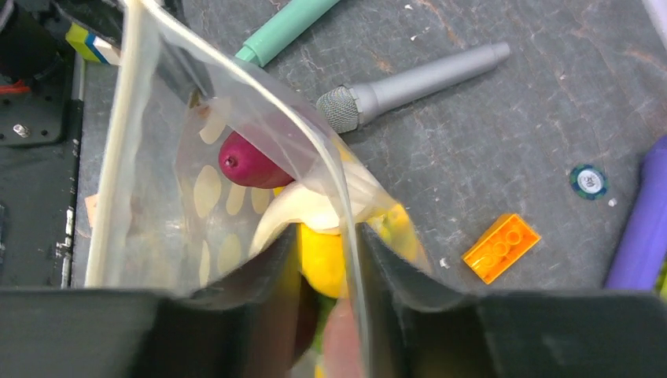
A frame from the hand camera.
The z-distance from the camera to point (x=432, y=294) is 0.072 metres.
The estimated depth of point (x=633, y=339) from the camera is 0.031 metres.
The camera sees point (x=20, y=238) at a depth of 0.316 metres.
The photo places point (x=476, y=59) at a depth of 0.376 metres.
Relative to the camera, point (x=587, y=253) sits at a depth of 0.346 metres.
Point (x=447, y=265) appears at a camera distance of 0.334 metres.
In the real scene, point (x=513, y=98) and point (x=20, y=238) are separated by 0.531 metres, point to point.
